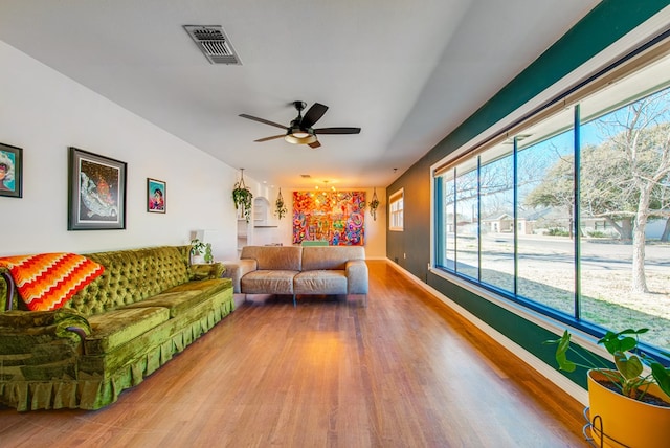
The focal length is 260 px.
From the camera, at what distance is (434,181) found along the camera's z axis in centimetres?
448

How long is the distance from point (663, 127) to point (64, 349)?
3718 millimetres

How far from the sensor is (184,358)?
230 cm

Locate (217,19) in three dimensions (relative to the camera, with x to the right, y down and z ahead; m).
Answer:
(-0.77, -1.34, 1.69)

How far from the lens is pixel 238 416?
1.60 meters

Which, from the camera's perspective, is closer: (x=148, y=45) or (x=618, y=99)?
(x=618, y=99)

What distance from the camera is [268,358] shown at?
2.28 metres

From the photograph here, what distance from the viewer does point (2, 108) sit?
1.94 meters

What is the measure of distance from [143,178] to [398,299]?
399cm

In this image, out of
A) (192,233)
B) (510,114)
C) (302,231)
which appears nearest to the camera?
(510,114)

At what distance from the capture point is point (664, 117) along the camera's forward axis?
1.36 metres

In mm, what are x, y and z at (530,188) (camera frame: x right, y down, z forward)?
(1804, -324, 2371)

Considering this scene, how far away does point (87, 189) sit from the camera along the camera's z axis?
8.38ft

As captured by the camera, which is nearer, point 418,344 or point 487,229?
point 418,344

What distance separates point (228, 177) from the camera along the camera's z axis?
19.0ft

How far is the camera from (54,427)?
4.99 feet

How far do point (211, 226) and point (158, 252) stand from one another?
196 centimetres

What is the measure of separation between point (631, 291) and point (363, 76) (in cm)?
245

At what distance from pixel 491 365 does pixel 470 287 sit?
1111mm

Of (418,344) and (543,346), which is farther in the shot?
(418,344)

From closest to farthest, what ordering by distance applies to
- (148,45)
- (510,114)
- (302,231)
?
(148,45) → (510,114) → (302,231)

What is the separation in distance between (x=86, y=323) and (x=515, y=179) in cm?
373

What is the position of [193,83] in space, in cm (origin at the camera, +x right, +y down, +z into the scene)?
(-133, -132, 241)
